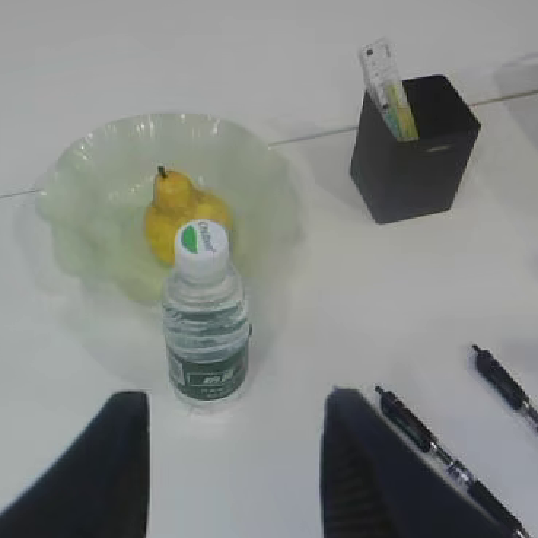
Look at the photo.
1. Could you tell me the width of the bottle? Use a full sentence.
The span of the bottle from edge to edge is 0.053m.
2. I'm trying to figure out if the pen holder or the bottle is closer to the camera. Which? Use a full sentence.
Of the pen holder and the bottle, the camera is closer to the bottle.
